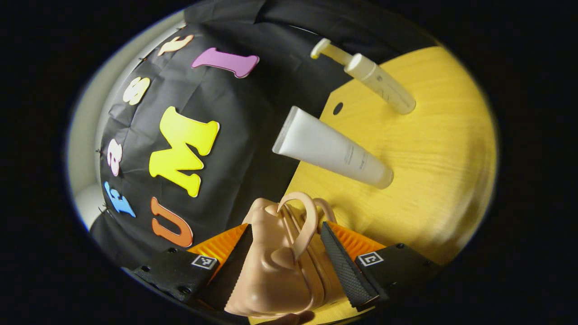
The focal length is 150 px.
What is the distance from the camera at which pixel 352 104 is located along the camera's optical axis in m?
0.343

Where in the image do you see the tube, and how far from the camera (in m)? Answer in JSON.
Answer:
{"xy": [332, 149], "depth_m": 0.139}

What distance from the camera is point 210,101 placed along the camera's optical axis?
1.452 ft

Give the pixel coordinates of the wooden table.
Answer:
[433, 158]

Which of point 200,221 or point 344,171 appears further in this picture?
point 200,221

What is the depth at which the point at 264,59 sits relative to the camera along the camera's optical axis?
45.8cm

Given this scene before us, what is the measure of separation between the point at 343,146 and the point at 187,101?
0.599 m

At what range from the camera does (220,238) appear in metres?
0.096

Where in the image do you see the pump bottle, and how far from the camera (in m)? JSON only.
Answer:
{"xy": [368, 74], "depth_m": 0.134}

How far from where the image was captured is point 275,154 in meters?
0.543

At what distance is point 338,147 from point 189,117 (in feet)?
1.820

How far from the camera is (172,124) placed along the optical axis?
0.421 metres

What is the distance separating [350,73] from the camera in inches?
5.99

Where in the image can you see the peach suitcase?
[275, 270]

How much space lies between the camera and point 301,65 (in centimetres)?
47.2

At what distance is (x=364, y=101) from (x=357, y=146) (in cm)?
23.9

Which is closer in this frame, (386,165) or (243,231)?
(243,231)

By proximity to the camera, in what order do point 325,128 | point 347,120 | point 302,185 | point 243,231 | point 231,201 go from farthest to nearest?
point 231,201 → point 302,185 → point 347,120 → point 325,128 → point 243,231

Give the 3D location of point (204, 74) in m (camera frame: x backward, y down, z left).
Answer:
(-0.411, -0.425, 0.347)

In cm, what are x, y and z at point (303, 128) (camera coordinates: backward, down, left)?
(-13.6, -4.0, -1.5)

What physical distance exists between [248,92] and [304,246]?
0.560 metres
